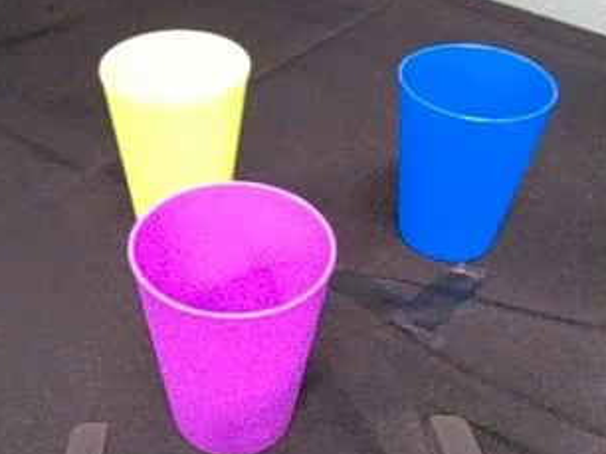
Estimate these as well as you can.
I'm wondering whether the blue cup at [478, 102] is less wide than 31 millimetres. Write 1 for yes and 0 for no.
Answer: 0
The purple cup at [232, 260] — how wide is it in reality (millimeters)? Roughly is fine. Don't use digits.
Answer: Fifty-six millimetres
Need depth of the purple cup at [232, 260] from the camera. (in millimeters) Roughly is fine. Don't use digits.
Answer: Two hundred eighty-five millimetres
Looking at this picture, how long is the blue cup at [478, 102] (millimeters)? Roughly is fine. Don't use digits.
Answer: Ninety-five millimetres
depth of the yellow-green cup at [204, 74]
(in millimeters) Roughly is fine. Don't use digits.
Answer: Three hundred fifty-seven millimetres
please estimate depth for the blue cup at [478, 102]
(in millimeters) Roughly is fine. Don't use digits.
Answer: Three hundred fifty-eight millimetres
